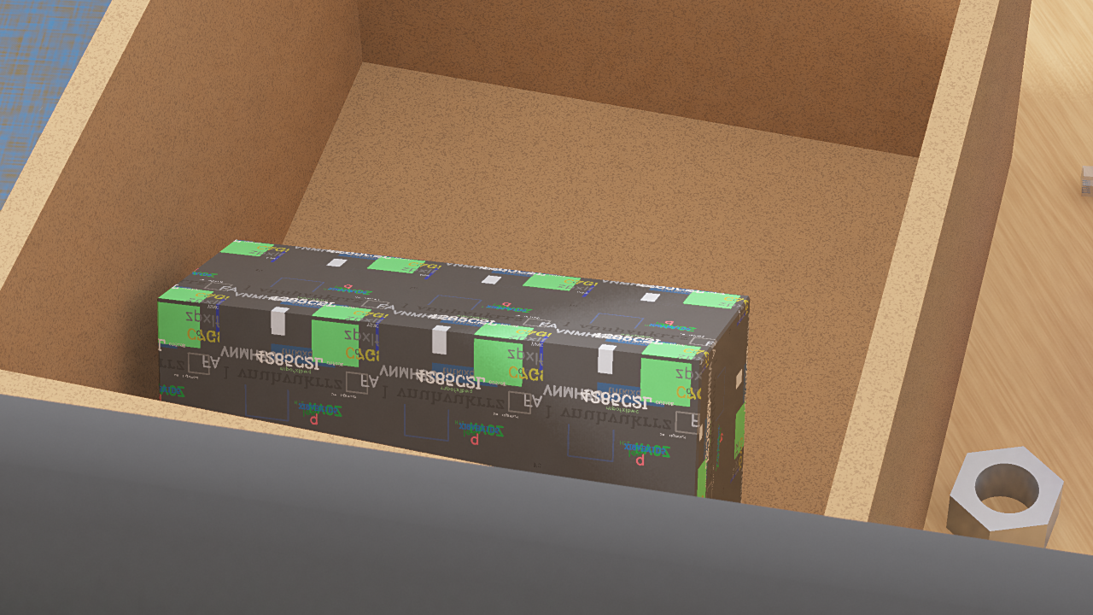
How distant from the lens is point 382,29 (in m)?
1.37

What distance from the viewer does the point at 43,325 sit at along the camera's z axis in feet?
3.44

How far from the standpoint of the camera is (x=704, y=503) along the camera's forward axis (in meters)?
0.58

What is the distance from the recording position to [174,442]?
1.888 feet

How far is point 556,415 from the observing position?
1088mm

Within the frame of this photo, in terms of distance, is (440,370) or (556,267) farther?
(556,267)

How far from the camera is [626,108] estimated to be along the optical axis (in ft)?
4.47

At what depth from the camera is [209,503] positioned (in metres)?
0.57

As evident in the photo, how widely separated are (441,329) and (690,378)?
0.09 meters

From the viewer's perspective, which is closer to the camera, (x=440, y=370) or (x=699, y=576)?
(x=699, y=576)

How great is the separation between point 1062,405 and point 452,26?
0.31m

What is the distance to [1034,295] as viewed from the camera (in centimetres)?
128.9

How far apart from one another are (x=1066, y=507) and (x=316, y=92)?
35.9cm

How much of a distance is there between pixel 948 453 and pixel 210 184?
0.31m

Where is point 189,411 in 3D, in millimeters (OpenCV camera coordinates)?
(-110, 32, 969)

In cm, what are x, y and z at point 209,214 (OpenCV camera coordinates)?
(-13.0, -3.6, 120.7)

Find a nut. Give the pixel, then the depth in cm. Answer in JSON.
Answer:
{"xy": [1010, 482], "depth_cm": 121.2}

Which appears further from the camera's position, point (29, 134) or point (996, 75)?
point (29, 134)
